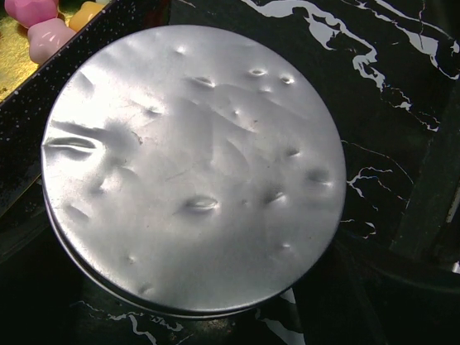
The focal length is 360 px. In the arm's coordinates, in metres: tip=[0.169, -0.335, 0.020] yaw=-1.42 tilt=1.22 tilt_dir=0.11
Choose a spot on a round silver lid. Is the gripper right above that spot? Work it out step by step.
Round silver lid: at (194, 179)
Going straight down, the gripper lands at: (183, 208)
Error right in the image ≈ -0.003 m
Error up in the image ≈ -0.006 m, after correcting for the viewing angle (in raw pixels, the point is above the landing spot)
Image right, in the arm's axes = (cos(yaw), sin(yaw)) = (cos(-1.42), sin(-1.42)) = (0.150, -0.989)
Image up, in the arm's axes = (-sin(yaw), cos(yaw)) = (0.989, 0.150)
Move = error right × image right + error up × image up = -0.003 × (0.150, -0.989) + (-0.006) × (0.989, 0.150) = (-0.006, 0.002) m
Goal = tip + move = (0.169, -0.335) + (-0.006, 0.002) = (0.163, -0.333) m
Length of the move = √((-0.006)² + 0.002²) = 0.006 m
Lined up (within 0.02 m)? 0.006 < 0.02, so yes
